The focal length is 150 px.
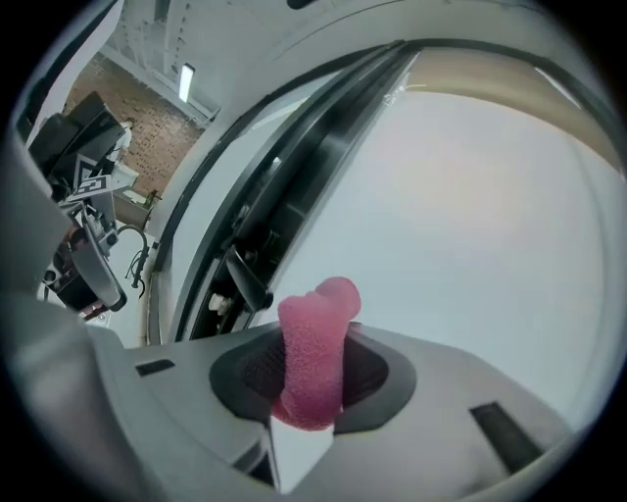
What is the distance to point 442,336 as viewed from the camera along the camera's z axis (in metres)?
0.105

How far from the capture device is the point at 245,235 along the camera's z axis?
226 mm

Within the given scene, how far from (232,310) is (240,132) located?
6.580ft

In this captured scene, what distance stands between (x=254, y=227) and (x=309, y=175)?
0.417ft

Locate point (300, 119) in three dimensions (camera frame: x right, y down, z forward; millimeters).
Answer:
(-30, -266, 251)

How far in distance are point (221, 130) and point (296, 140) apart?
2768mm

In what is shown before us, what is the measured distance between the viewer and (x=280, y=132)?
0.254 m

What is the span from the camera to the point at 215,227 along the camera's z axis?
0.237 metres

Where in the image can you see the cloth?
(316, 358)

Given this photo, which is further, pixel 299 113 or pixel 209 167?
pixel 209 167

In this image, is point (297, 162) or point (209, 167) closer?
point (297, 162)

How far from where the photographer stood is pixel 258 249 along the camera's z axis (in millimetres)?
223

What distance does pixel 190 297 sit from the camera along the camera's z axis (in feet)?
0.753

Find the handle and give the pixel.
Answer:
(245, 278)

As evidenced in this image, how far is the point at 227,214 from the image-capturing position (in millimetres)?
233

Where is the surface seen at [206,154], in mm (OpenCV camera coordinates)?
(-1709, -1467, 1806)

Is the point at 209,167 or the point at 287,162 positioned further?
the point at 209,167

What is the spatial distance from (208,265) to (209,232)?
61 millimetres

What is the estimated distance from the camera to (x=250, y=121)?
1394 mm
